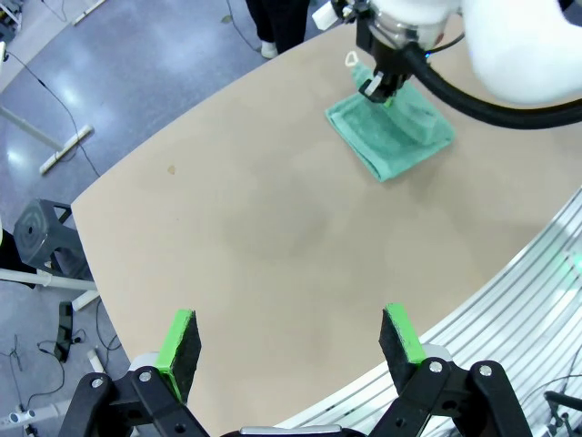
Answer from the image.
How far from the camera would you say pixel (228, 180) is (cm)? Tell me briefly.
Looking through the camera, pixel (228, 180) is about 59.0 cm away.
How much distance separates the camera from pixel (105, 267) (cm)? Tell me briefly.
The range from the camera to pixel (105, 267) is 58.4 cm.
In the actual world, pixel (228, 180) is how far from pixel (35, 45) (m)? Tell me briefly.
Taking depth into account, pixel (228, 180) and pixel (35, 45) are 3.238 m apart.
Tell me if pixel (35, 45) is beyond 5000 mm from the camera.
no
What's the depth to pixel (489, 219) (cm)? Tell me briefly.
Pixel (489, 219) is at a depth of 50.8 cm.
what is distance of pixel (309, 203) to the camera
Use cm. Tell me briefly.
From the viewpoint of this photo, pixel (309, 203) is 55.9 cm away.
